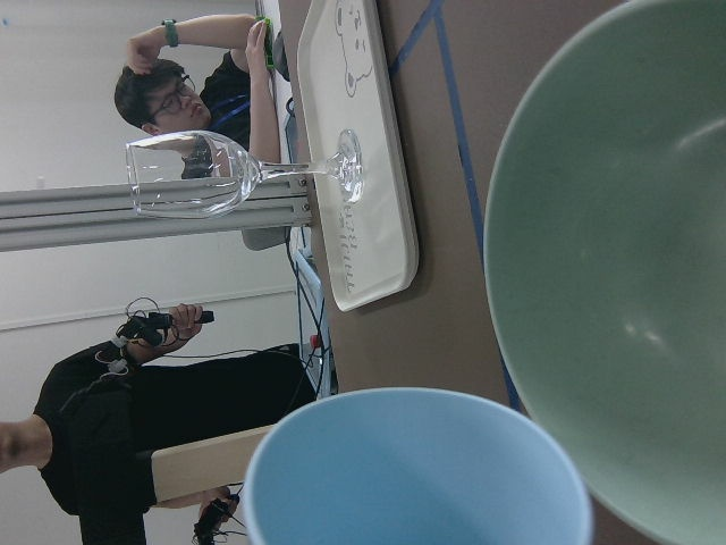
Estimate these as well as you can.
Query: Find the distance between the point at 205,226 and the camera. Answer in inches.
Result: 25.1 inches
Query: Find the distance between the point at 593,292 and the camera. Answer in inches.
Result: 7.7 inches
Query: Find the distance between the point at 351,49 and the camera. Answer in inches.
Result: 18.5 inches
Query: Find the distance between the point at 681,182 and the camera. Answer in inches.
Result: 6.8 inches
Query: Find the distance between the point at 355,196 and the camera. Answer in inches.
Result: 19.7 inches
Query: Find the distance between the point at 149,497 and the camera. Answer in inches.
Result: 44.0 inches
